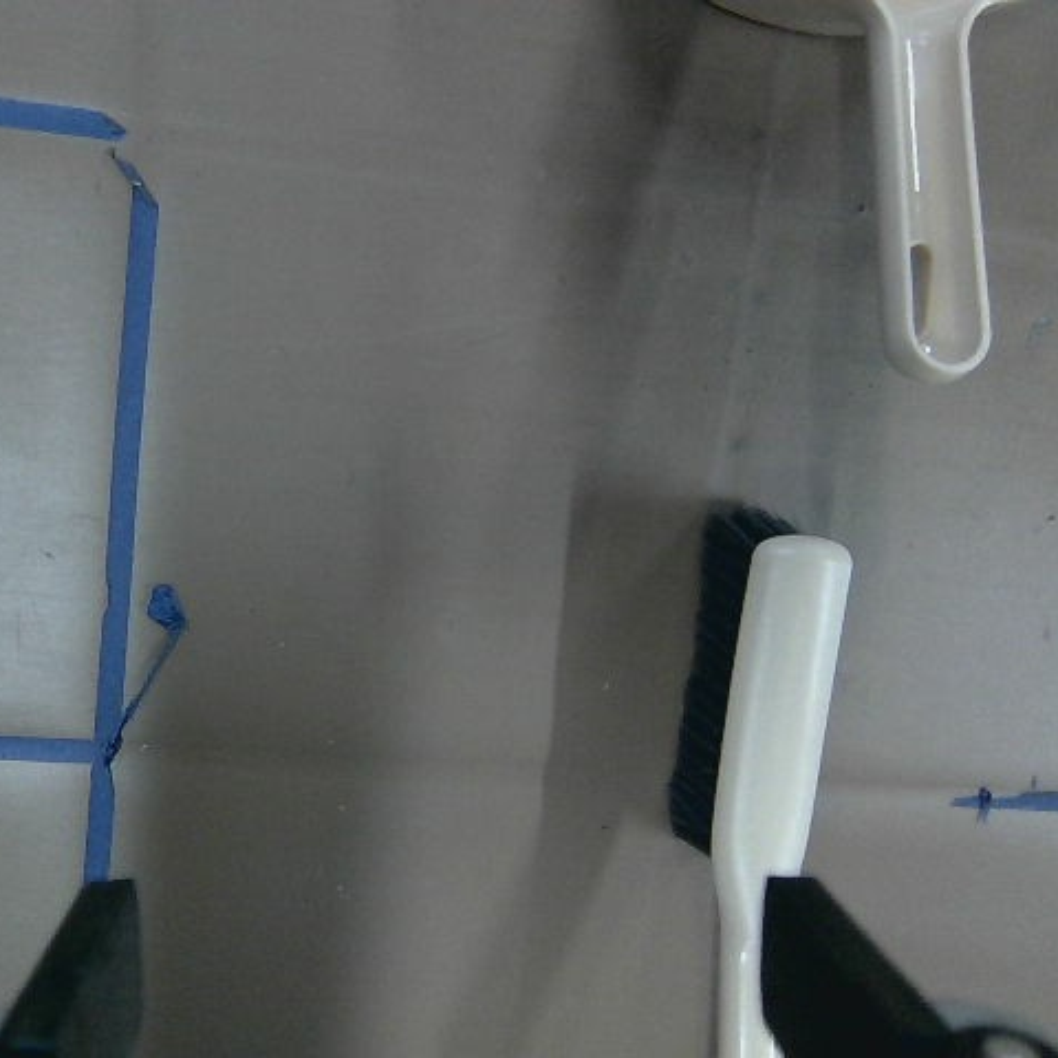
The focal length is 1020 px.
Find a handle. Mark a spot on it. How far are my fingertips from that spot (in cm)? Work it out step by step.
Where the fingertips would meet: pixel (456, 899), depth ≈ 16.0 cm
Handle: pixel (796, 594), depth ≈ 37.4 cm
Ahead = object depth - fingertip depth = 37.4 - 16.0 = 21.4 cm
Right of the fingertips ≈ 14.0 cm
Down from the fingertips ≈ -3.4 cm
Distance = √(ahead² + right² + down²) = √(21.4² + 14.0² + (-3.4)²) = 25.8 cm
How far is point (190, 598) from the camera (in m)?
0.403
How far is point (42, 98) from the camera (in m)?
0.368
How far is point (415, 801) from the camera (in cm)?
42.8
